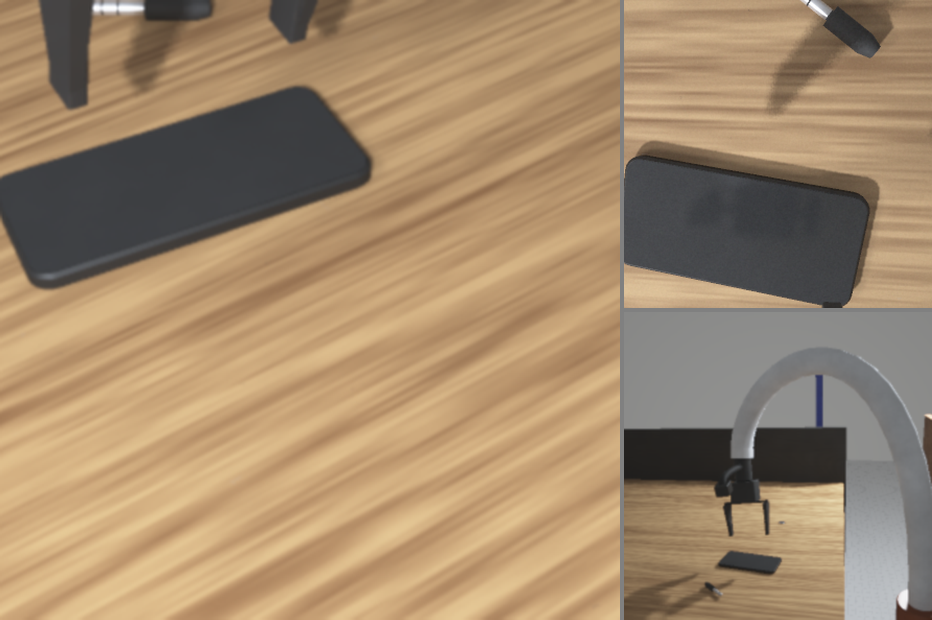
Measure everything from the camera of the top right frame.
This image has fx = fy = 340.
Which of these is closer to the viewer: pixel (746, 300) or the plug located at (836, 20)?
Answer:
The plug located at (836, 20).
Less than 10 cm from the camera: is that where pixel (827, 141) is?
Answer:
Nope.
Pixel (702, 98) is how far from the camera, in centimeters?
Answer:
19.3 cm.
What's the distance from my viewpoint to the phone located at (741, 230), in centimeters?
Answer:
19.5 cm.
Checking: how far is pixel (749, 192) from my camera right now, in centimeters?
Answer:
19.2 cm.
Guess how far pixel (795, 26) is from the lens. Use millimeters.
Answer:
187 mm.
